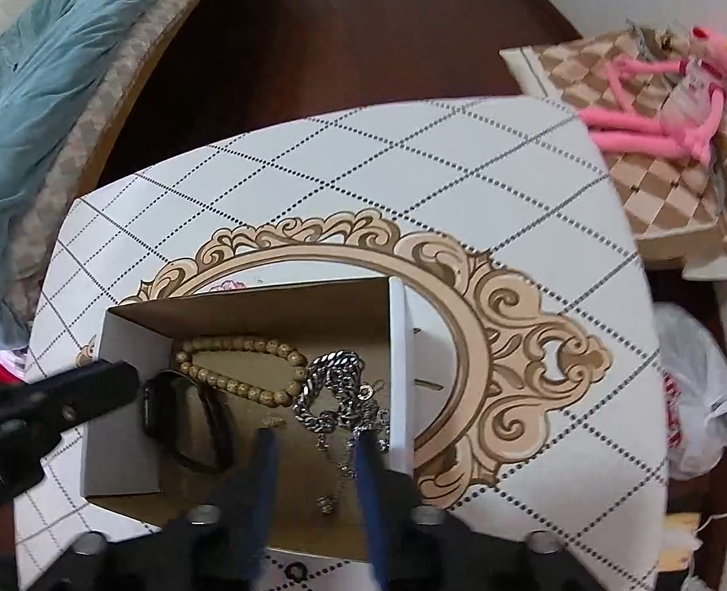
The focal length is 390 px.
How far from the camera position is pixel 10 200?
0.362m

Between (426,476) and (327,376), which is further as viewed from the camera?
(327,376)

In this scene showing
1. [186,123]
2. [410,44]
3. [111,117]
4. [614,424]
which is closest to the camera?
[614,424]

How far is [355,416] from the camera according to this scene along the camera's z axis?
213 mm

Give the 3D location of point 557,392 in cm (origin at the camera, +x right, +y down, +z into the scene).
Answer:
(11.3, 5.2, 19.8)

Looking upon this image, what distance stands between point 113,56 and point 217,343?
74.3 cm

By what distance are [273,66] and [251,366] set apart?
4.116 ft

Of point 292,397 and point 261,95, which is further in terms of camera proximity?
point 261,95

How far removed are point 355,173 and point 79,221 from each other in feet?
1.093

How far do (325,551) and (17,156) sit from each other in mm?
633

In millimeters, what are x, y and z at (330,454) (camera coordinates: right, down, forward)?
(-18, 91, 209)

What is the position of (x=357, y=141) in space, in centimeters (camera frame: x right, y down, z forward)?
(-0.2, -12.6, 29.7)

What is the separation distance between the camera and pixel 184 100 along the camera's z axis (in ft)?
3.893

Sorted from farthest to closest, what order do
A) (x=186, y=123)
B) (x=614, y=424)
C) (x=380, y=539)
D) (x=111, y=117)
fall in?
(x=186, y=123)
(x=111, y=117)
(x=614, y=424)
(x=380, y=539)

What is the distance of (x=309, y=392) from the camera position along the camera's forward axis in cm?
22.2

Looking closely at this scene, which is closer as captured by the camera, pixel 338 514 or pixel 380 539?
pixel 380 539

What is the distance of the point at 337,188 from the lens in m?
0.283

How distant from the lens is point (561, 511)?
6.75 inches

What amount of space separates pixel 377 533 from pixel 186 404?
0.207 m

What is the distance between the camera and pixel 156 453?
22.3 centimetres

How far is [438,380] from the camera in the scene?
0.708 feet

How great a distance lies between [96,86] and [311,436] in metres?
0.741

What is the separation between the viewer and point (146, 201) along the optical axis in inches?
13.18
